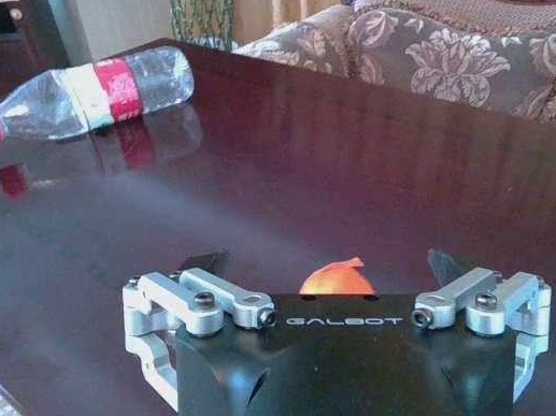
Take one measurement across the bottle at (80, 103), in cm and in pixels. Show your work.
Physical size: about 6.3 cm
Edge pixels: (73, 68), (87, 131)
Apparent size = sqrt((87 - 73)^2 + (131 - 68)^2) = 65 px
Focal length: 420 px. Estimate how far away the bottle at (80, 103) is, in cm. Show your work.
Depth = focal length * physical size / apparent size = 420 * 6.3 / 65 = 40.7 cm
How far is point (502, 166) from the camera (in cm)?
37.3
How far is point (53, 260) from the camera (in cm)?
29.3
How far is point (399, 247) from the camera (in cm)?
29.6
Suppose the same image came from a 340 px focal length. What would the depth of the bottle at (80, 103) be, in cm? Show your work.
Depth = focal length * physical size / apparent size = 340 * 6.3 / 65 = 33.0 cm
